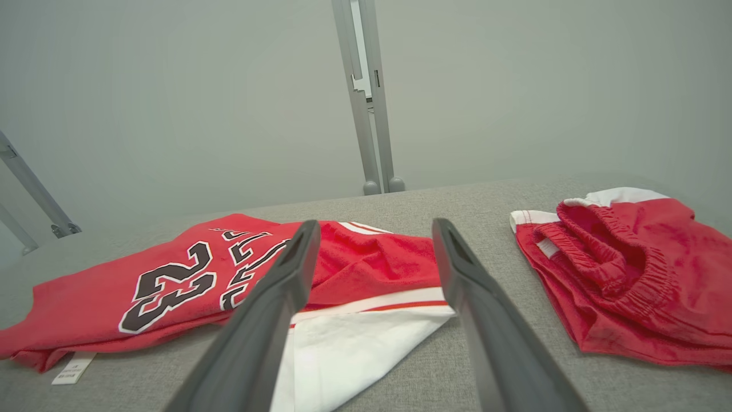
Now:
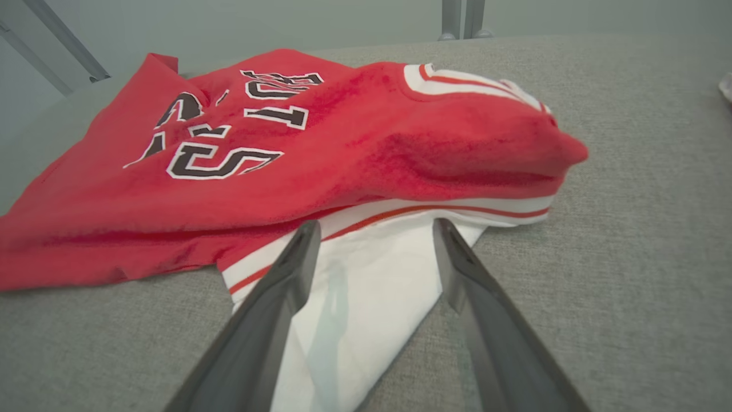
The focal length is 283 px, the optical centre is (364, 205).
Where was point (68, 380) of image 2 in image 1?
out of view
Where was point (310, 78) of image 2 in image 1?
[253, 237]
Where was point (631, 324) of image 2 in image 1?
[440, 383]
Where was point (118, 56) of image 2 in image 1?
[86, 208]
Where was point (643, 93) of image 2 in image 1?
[464, 230]
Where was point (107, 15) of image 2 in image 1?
[84, 176]
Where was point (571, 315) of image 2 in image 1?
[406, 384]
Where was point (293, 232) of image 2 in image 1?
hidden
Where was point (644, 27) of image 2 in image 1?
[504, 166]
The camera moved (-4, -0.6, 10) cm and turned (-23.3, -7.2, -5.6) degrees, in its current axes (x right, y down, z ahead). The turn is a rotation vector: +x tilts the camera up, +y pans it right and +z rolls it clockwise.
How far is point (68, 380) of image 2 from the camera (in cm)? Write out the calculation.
In image 1: out of view, so can't triangulate
Estimated depth ≈ 13.9 cm
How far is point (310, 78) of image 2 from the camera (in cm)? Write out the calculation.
In image 1: (253, 237)
Lens distortion: small
With the camera's turn undone = (253, 237) rotated by (23.3, 7.2, 5.6) degrees = (292, 111)
Disparity in y = 111 - 78 = 33 px
Pixels from centre = 111 - 205 = -94 px
Depth = (focal length × move down - pixels from centre × move ahead) / disparity = (283 × (-0.6) - (-94) × 10) / 33 = (-169.8 - (-940)) / 33 = 770.2 / 33 = 23.3 cm
